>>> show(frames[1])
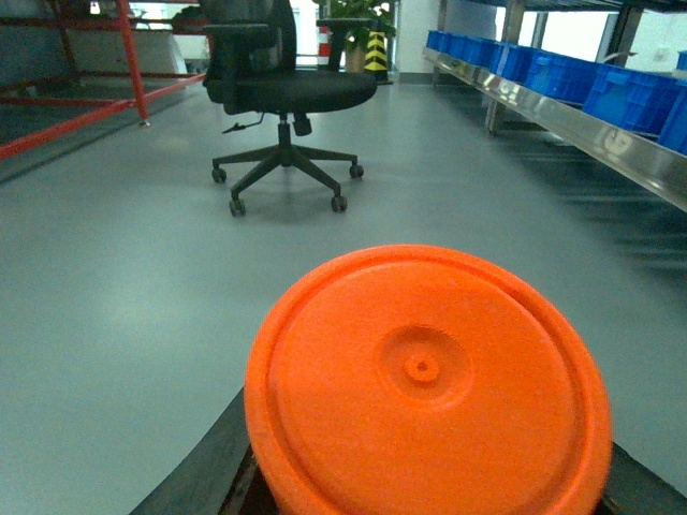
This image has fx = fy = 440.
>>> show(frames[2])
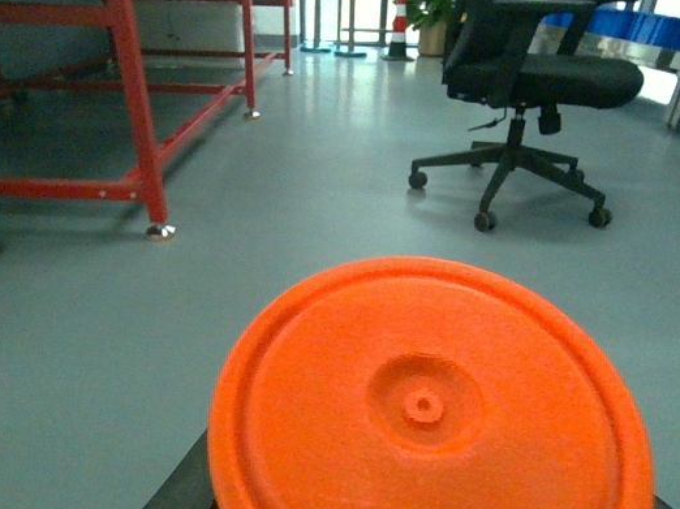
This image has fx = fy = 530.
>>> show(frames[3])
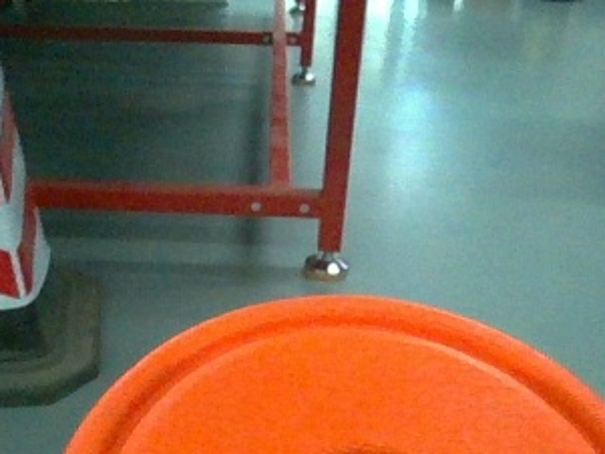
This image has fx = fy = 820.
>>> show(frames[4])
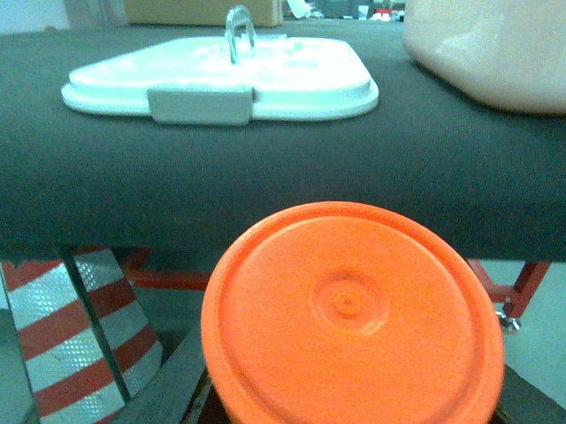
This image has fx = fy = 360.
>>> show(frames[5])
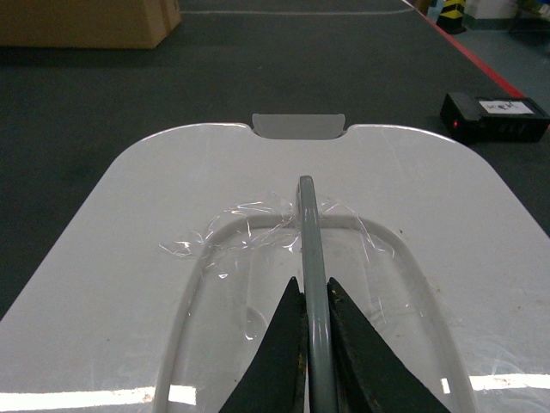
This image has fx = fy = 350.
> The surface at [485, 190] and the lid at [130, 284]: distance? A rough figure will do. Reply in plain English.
Around 178 millimeters.
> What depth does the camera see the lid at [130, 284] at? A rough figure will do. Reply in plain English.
Approximately 136 millimeters.
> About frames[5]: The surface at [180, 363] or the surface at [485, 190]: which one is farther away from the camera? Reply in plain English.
The more distant is the surface at [485, 190].
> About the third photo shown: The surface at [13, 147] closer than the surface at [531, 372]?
no
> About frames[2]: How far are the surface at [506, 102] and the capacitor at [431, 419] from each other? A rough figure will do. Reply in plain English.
I'd say 1545 millimeters.
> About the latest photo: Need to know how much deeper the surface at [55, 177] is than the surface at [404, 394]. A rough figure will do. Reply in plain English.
It's 414 millimeters farther away.
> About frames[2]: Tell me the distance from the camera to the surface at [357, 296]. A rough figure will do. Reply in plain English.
Roughly 67 millimeters from the viewpoint.
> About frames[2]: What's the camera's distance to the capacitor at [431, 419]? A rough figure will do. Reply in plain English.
It's 61 millimeters away.
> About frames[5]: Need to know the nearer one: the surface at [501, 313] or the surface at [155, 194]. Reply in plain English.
The surface at [501, 313], by the look of it.
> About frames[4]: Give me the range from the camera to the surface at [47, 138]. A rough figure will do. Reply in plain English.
Estimated at 205 millimeters.
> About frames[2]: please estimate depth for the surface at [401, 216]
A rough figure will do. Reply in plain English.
1640 millimeters.
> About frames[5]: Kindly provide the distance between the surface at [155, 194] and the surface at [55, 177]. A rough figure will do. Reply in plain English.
Around 387 millimeters.
